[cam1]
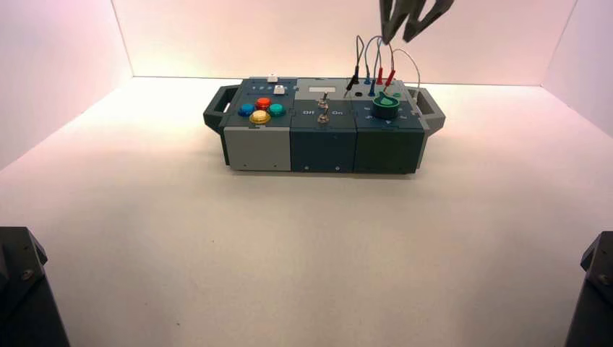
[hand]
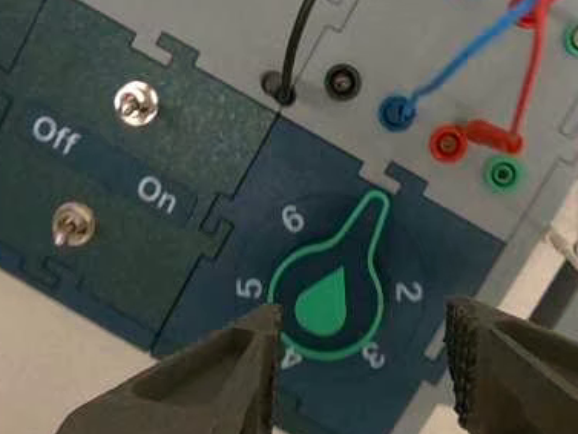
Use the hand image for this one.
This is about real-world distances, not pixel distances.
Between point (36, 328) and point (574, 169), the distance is 272 mm.
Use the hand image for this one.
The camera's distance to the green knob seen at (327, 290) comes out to 232 mm.
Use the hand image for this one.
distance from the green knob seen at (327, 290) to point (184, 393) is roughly 144 mm
